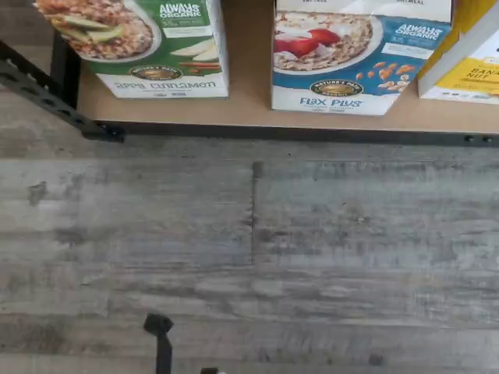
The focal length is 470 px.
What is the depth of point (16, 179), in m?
0.62
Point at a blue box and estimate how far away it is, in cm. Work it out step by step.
Position in the image: (355, 55)
Opposite edges: (272, 58), (429, 58)
Size in pixels = 429 - 272 = 157 px
Physical size ≈ 12.5 cm
Distance = focal length × physical size / size in pixels = 470 × 12.5 / 157 = 37.4 cm
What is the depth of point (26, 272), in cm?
60.5
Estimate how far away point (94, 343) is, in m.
0.59
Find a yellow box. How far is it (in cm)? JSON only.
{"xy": [468, 70], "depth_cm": 43.3}
